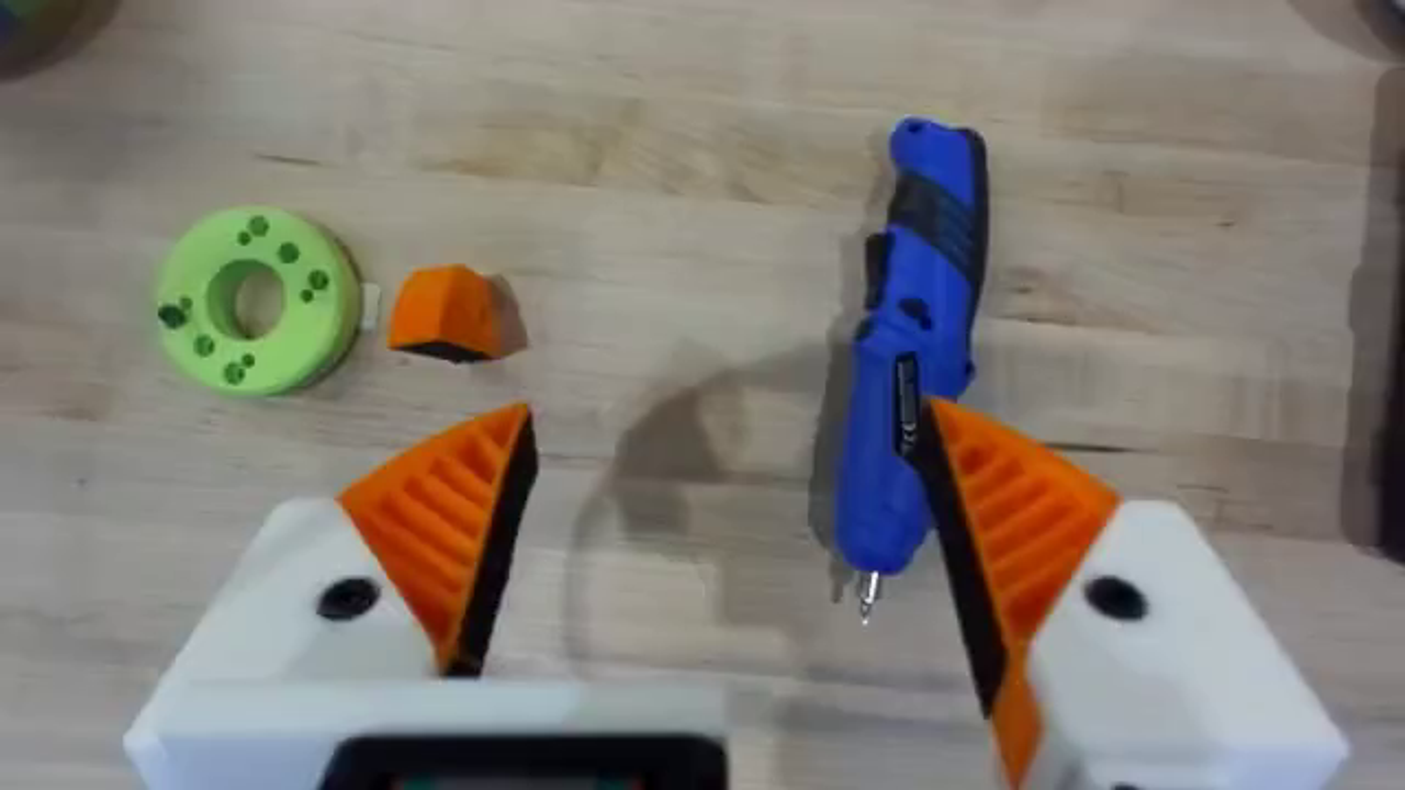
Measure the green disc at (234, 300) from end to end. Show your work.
Physical span ≈ 9.1 cm
Edges: (156, 300), (358, 300)
Apparent span = 358 − 156 = 202 px
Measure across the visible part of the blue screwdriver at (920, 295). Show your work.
Physical span ≈ 20.2 cm
Edges: (888, 576), (941, 125)
Apparent span = √((941 − 888)² + (576 − 125)²) = 454 px
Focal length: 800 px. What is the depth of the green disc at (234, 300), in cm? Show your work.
Distance from the camera = focal length × physical span / apparent span = 800 × 9.1 / 202 = 36.0 cm
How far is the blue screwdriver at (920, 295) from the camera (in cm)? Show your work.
Distance from the camera = focal length × physical span / apparent span = 800 × 20.2 / 454 = 35.6 cm
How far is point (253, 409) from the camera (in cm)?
39.0
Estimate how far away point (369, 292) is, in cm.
39.1
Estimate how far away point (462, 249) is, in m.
0.393
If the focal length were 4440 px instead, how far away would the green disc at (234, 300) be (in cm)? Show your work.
Distance from the camera = focal length × physical span / apparent span = 4440 × 9.1 / 202 = 200.0 cm
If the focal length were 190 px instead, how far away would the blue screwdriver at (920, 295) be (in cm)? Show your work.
Distance from the camera = focal length × physical span / apparent span = 190 × 20.2 / 454 = 8.5 cm
